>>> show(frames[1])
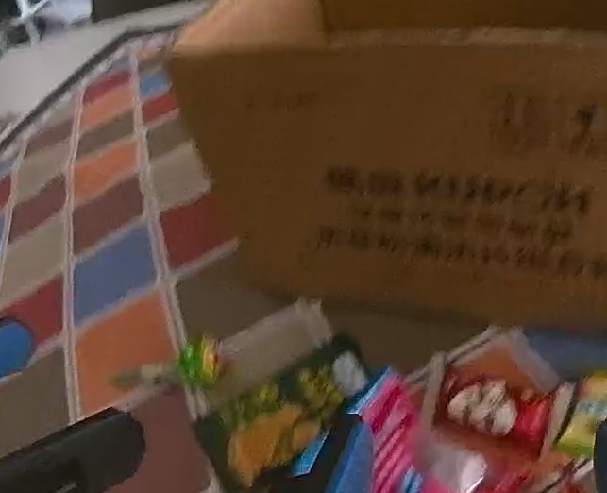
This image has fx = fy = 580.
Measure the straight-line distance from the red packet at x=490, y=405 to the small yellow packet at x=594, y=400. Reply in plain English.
The distance from the red packet at x=490, y=405 to the small yellow packet at x=594, y=400 is 4.2 centimeters.
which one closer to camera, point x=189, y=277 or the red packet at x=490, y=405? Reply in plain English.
Between point x=189, y=277 and the red packet at x=490, y=405, the one that comes first in depth is the red packet at x=490, y=405.
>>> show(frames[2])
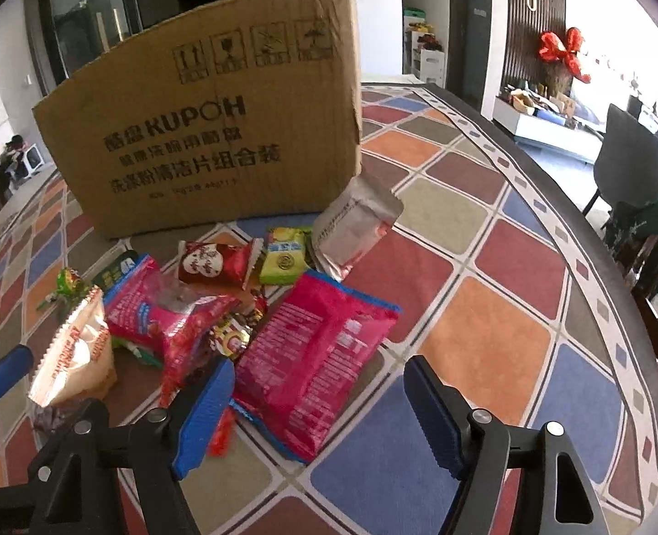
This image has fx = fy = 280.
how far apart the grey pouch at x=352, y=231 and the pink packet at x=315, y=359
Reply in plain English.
As the crow flies, the grey pouch at x=352, y=231 to the pink packet at x=315, y=359 is 6.8 centimeters.
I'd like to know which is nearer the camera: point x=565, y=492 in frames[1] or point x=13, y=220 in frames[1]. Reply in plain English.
Of point x=565, y=492 in frames[1] and point x=13, y=220 in frames[1], the shallower in depth is point x=565, y=492 in frames[1].
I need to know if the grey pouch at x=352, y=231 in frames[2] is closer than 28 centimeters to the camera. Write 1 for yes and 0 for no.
1
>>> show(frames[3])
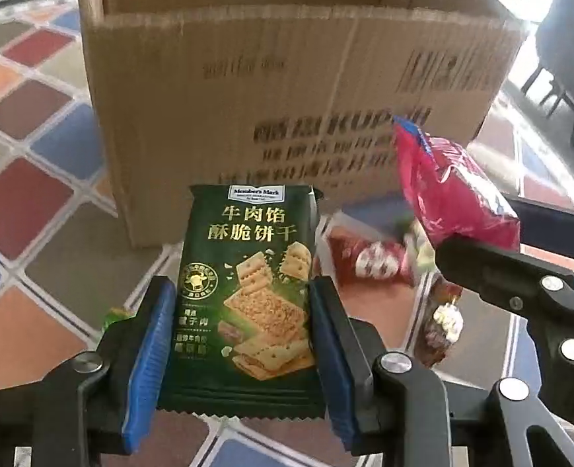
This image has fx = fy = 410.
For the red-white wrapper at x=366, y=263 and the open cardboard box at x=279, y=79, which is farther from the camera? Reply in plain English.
Depth comparison of the red-white wrapper at x=366, y=263 and the open cardboard box at x=279, y=79: the farther is the red-white wrapper.
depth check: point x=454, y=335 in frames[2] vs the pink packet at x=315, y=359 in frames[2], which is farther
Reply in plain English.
Of the two, point x=454, y=335 in frames[2] and the pink packet at x=315, y=359 in frames[2], the farther is point x=454, y=335 in frames[2].
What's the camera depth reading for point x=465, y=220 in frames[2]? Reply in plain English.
The distance between the lens and point x=465, y=220 in frames[2] is 18.8 centimeters.
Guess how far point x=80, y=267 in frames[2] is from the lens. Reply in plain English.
Judging by eye, point x=80, y=267 in frames[2] is 18.4 centimeters from the camera.
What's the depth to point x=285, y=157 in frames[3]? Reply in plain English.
Measured from the camera, point x=285, y=157 in frames[3] is 20.0 centimeters away.
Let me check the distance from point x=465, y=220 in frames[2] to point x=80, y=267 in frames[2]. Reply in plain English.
Straight-line distance, point x=465, y=220 in frames[2] to point x=80, y=267 in frames[2]: 33.0 centimeters.
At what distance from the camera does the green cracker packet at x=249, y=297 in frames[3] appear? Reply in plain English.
The distance from the camera to the green cracker packet at x=249, y=297 in frames[3] is 11.9 centimeters.
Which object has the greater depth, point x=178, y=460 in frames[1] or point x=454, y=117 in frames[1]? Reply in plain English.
Depth comparison of point x=178, y=460 in frames[1] and point x=454, y=117 in frames[1]: the farther is point x=178, y=460 in frames[1].
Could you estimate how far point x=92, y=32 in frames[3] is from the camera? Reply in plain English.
Looking through the camera, point x=92, y=32 in frames[3] is about 11.0 centimeters away.
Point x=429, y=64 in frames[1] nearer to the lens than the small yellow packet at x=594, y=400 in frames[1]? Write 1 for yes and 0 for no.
1
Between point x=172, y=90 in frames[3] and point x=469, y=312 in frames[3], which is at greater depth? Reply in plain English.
From the camera's viewpoint, the farther of point x=172, y=90 in frames[3] and point x=469, y=312 in frames[3] is point x=469, y=312 in frames[3].
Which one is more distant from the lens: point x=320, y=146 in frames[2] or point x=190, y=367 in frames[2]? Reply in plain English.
Comparing how far point x=320, y=146 in frames[2] and point x=190, y=367 in frames[2] are from the camera, the farther is point x=320, y=146 in frames[2].
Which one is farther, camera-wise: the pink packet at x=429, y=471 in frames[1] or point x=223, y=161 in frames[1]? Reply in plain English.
Between the pink packet at x=429, y=471 in frames[1] and point x=223, y=161 in frames[1], the greater distance from the camera belongs to point x=223, y=161 in frames[1].
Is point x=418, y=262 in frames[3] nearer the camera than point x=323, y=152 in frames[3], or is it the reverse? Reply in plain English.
Looking at point x=418, y=262 in frames[3] and point x=323, y=152 in frames[3], what sits nearer the lens is point x=323, y=152 in frames[3].
